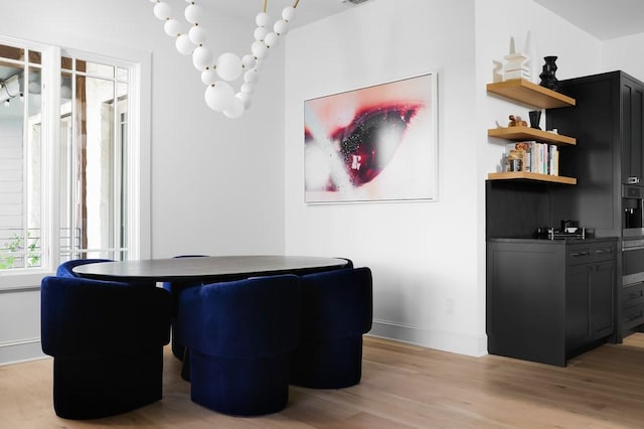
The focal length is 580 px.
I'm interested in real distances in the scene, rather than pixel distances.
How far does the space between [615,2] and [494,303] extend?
268 centimetres

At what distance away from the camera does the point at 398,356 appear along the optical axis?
13.2 ft

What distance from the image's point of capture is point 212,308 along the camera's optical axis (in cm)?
272

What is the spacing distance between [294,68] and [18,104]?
7.92 feet

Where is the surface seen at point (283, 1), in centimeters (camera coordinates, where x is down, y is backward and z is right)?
(-173, -475, -31)

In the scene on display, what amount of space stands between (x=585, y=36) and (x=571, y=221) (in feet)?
6.23

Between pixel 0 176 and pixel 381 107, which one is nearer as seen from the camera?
pixel 0 176

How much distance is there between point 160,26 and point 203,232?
166 cm

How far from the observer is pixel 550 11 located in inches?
193

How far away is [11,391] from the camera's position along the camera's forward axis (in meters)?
3.20

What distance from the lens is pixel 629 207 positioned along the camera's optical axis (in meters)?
4.75

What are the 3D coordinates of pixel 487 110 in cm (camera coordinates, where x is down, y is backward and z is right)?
(-75, -419, 119)

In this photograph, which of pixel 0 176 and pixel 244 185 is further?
pixel 244 185

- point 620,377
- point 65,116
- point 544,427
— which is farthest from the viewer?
point 65,116

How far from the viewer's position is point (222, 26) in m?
5.00

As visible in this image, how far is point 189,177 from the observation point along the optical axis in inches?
187

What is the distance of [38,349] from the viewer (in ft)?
12.9

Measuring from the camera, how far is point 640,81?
5.02 metres

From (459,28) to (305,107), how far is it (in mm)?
1637

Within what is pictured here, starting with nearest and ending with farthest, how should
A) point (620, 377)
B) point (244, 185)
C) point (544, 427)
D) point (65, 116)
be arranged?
point (544, 427) < point (620, 377) < point (65, 116) < point (244, 185)

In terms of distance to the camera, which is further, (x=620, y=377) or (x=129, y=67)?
(x=129, y=67)

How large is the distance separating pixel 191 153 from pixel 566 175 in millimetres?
3055

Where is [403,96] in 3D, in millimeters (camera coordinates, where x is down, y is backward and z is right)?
(-918, -4535, 629)
